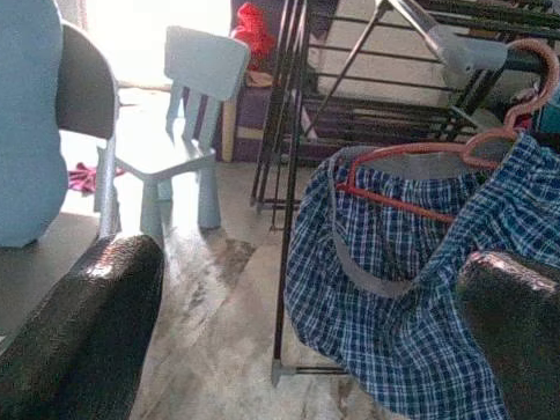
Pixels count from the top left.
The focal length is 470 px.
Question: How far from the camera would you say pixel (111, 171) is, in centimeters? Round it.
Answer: I'd estimate 82 centimeters.

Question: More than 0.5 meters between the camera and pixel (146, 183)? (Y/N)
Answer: Y

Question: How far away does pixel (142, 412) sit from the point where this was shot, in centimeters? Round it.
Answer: Looks like 99 centimeters.

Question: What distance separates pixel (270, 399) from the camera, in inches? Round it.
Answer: I'd estimate 42 inches.

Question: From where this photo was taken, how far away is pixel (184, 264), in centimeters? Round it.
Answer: Depth: 145 centimeters.

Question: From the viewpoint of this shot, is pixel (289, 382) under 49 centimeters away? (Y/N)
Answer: N

